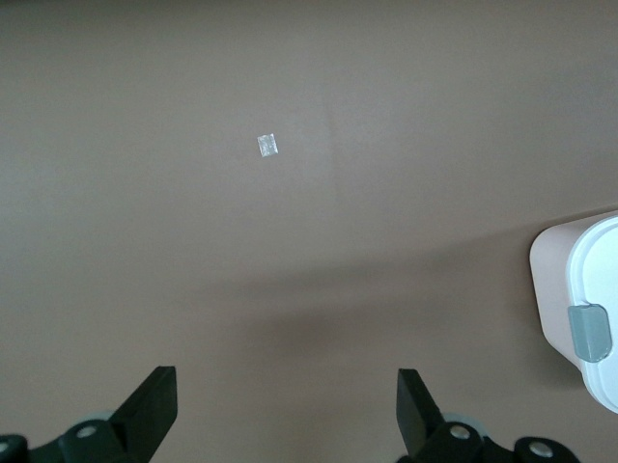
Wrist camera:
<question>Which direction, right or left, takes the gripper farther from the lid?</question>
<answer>left</answer>
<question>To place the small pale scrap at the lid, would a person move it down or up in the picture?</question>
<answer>down</answer>
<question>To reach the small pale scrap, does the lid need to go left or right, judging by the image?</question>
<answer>left</answer>
